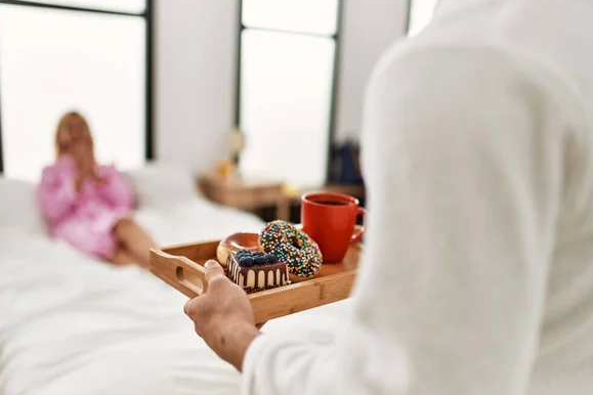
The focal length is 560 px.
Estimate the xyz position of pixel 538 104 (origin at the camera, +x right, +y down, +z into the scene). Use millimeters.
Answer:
(196, -75, 454)

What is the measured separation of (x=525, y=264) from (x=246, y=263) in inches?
17.2

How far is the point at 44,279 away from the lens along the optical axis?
2046mm

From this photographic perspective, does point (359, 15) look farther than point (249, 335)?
Yes

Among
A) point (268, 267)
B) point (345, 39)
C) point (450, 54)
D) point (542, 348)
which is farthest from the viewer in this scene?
point (345, 39)

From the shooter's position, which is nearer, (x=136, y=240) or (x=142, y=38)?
(x=136, y=240)

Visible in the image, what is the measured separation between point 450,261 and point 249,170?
3.87 m

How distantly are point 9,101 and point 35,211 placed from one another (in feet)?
2.46

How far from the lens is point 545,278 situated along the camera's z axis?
1.63 ft

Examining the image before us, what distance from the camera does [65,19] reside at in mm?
3342

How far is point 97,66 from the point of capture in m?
3.52

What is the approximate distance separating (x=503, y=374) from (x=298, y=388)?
20cm

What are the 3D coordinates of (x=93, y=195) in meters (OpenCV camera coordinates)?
(-1.11, -0.01, 3.06)

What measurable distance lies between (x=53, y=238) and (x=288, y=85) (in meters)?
2.23

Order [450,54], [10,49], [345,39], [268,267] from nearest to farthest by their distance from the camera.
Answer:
1. [450,54]
2. [268,267]
3. [10,49]
4. [345,39]

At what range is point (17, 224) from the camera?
9.23 feet

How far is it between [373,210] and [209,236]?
7.47ft

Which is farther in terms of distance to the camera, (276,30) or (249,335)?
(276,30)

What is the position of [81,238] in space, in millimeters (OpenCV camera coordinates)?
(-1058, 204, 2754)

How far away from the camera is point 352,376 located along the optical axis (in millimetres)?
497

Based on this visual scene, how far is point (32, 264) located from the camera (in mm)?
2261

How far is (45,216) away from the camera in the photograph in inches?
116

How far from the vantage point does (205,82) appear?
394cm
